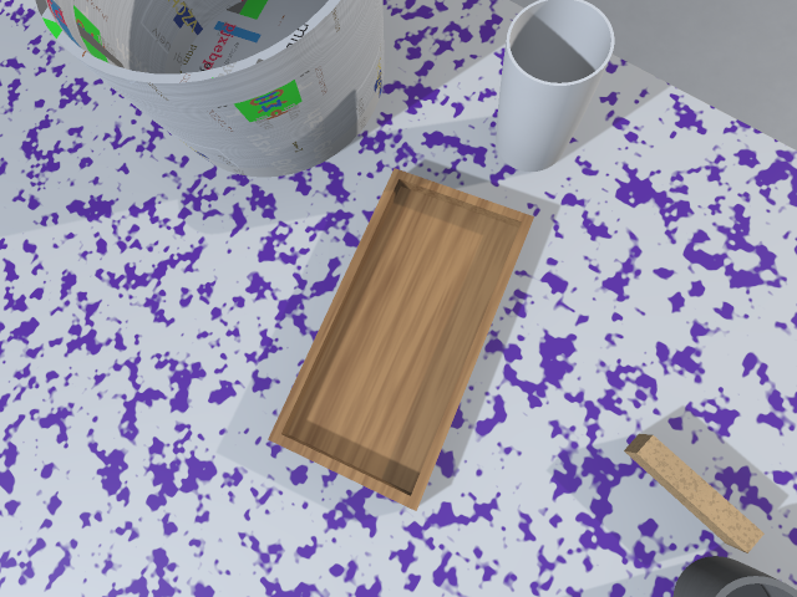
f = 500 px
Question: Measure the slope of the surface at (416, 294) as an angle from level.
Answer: 0°

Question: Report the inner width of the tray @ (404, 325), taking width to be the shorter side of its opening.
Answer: 3.0 inches

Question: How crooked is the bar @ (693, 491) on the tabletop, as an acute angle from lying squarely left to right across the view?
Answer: 45°

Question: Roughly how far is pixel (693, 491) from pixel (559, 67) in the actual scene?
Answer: 8.9 inches

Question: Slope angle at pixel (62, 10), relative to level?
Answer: 87°

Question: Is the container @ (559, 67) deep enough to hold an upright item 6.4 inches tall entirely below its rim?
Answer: no

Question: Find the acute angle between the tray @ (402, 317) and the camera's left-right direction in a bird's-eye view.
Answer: 67°

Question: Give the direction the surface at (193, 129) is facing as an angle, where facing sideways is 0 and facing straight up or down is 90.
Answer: 6°

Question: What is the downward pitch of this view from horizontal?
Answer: 75°

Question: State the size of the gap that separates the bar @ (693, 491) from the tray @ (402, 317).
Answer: 3.4 inches

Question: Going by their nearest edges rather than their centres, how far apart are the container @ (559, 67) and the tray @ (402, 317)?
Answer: 1.2 inches

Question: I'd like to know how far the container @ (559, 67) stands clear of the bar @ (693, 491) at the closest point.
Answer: 6.2 inches

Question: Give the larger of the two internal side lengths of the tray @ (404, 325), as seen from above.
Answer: 6.3 inches

